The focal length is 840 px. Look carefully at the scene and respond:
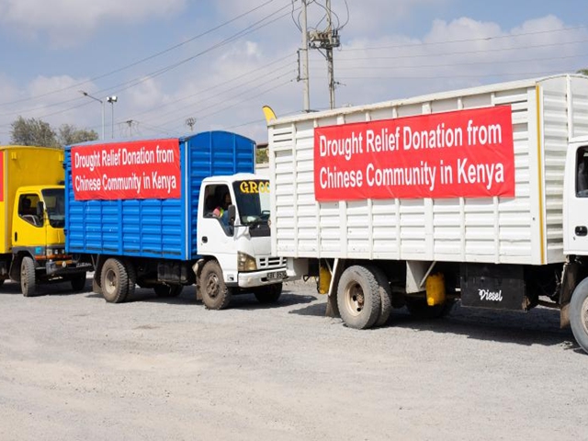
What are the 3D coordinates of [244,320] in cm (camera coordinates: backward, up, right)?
(-1427, -169, -83)

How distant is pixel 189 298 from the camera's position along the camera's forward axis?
1844 centimetres

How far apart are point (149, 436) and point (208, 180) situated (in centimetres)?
927

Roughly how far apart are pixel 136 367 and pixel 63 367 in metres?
0.92

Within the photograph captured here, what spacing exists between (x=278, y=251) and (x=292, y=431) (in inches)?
283

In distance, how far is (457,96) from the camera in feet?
37.1

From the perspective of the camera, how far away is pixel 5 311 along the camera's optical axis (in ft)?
54.4

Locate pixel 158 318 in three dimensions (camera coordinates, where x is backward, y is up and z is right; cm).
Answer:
(-1496, -174, -241)

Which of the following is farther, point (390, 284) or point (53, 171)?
point (53, 171)

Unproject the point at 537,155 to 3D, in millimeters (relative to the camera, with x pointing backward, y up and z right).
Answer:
(-10294, 787, 2965)

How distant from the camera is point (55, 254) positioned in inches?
759

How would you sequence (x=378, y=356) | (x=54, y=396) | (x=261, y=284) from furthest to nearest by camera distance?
1. (x=261, y=284)
2. (x=378, y=356)
3. (x=54, y=396)

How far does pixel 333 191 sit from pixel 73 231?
7870 millimetres

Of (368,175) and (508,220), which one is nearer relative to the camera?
(508,220)

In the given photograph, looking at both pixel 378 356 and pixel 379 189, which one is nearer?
pixel 378 356

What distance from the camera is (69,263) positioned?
1933 cm

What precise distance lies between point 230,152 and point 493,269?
286 inches

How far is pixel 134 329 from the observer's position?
1360cm

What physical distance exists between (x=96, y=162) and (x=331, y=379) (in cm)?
1043

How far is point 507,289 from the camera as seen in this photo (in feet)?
35.8

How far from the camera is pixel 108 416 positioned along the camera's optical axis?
776 centimetres

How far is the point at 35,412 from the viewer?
801 centimetres

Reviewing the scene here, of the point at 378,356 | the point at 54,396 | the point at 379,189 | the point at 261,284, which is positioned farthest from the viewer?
the point at 261,284
